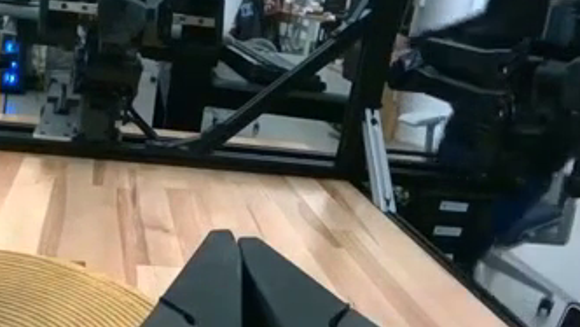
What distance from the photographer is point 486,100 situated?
1028 mm

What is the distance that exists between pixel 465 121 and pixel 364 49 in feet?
0.916

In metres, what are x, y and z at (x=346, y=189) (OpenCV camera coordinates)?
(0.083, 0.041, 0.905)

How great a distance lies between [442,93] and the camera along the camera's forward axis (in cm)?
108.5

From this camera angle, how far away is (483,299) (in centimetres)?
64.5

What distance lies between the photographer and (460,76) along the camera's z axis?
1.064 m

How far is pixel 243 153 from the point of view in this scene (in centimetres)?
98.1

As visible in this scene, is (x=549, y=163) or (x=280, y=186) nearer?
(x=280, y=186)

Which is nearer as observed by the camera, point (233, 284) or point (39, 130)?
point (233, 284)

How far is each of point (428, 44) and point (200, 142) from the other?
47.1cm

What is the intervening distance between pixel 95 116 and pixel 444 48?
0.623 meters

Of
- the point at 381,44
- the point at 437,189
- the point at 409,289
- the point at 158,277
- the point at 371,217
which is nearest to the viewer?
the point at 158,277

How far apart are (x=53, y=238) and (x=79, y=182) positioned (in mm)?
157

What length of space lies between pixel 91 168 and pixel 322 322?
2.487 ft

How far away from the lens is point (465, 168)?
1.090m

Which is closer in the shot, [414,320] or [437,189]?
[414,320]

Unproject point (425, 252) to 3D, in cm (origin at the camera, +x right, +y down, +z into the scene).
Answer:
(15.7, 10.7, 71.5)

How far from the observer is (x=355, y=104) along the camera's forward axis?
3.087 feet

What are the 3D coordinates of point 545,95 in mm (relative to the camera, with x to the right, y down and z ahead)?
(386, -105, 948)

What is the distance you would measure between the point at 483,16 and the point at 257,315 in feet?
3.562

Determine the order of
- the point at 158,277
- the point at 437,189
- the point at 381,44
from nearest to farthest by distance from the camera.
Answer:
the point at 158,277 → the point at 381,44 → the point at 437,189

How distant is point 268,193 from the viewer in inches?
32.51

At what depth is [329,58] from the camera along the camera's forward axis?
3.081 feet
